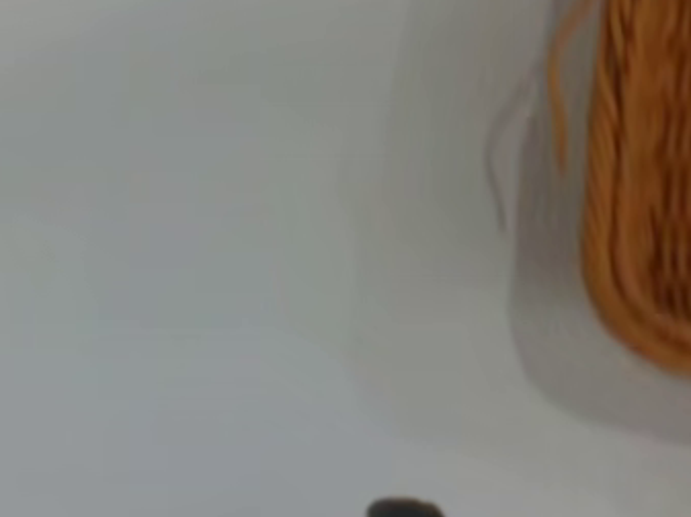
Input: Compute the depth of the spot at (x=66, y=509) in camera coordinates. Answer in m.
Output: 0.463
Input: Which is closer to the camera if you compare the spot at (x=595, y=134) and the thin loop handle at pixel (x=556, y=97)?
Output: spot at (x=595, y=134)
Input: distance from camera to the spot at (x=212, y=130) in m?
Output: 0.503
Input: In this image, is the spot at (x=562, y=111) over 0.2 m away from the camera? Return a boolean.
Output: True
Input: Next, the distance between the spot at (x=595, y=134) and the spot at (x=644, y=409). Answer in m.
Output: 0.122
Input: Depth reading at the spot at (x=644, y=409) in m?
Output: 0.473
Input: Roughly how far is the spot at (x=480, y=122) from the thin loop handle at pixel (x=556, y=97) in the actual scene in m?
Output: 0.031
